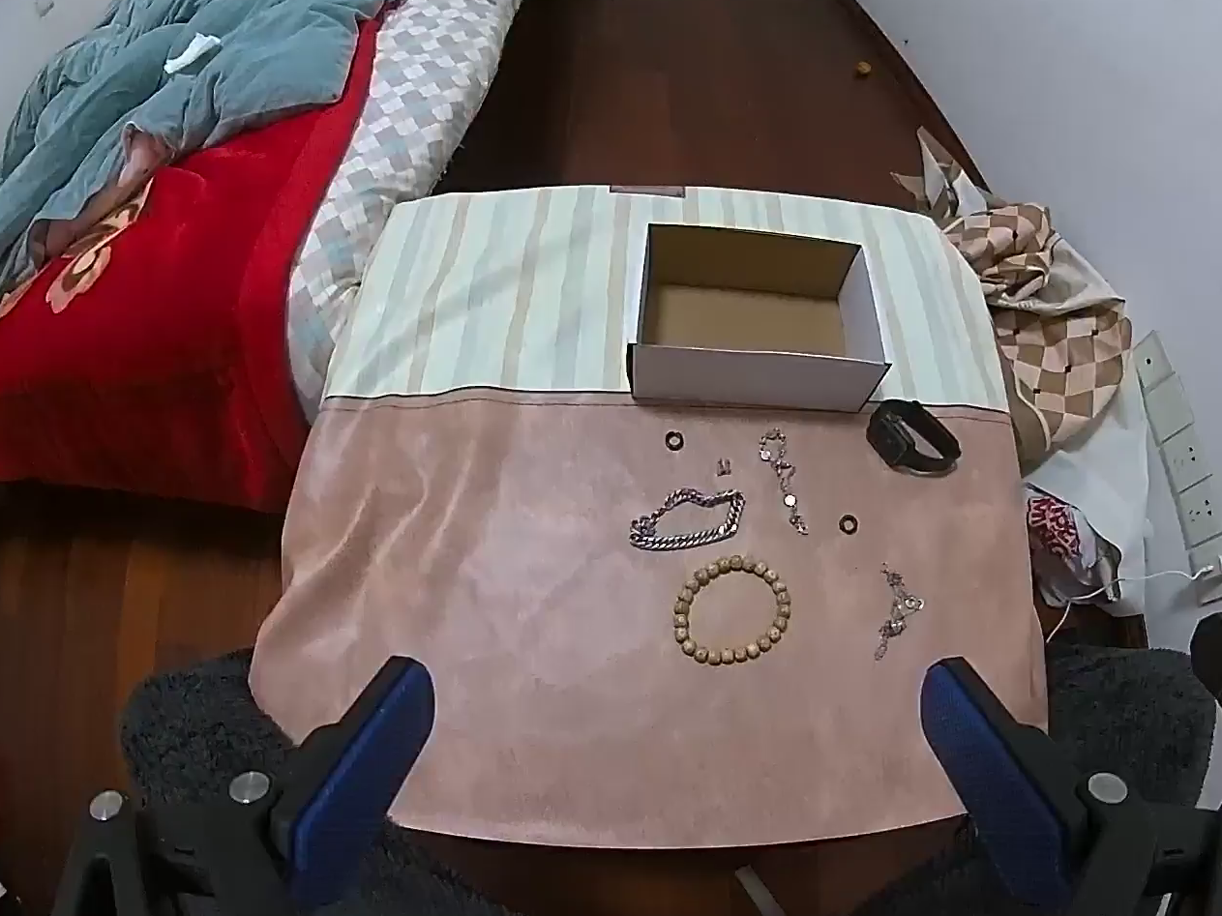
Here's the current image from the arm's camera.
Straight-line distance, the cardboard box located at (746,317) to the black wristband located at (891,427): 14.8 centimeters.
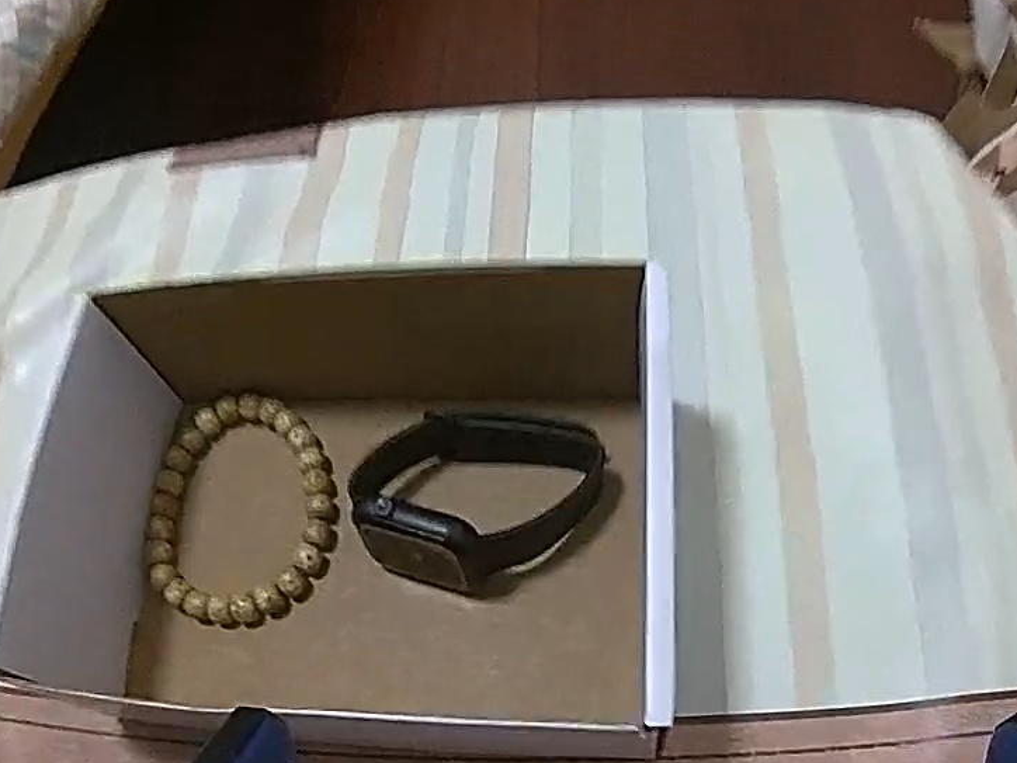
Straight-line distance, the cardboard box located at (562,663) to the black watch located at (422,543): 5.3 centimeters.
